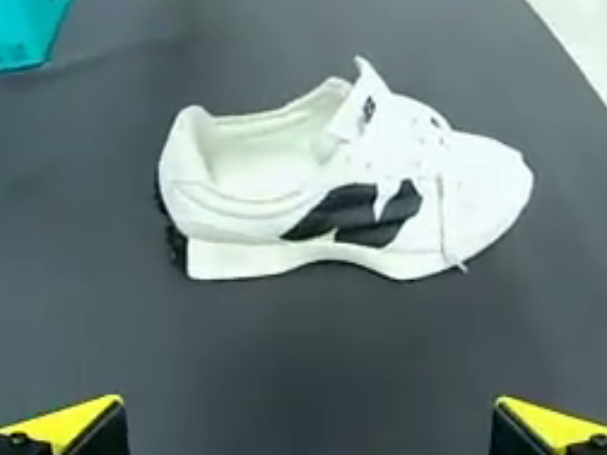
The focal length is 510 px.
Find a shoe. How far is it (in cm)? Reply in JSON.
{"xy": [355, 176], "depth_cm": 32.0}
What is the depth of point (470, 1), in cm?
65.2
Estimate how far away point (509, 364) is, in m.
0.344
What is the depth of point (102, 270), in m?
0.365
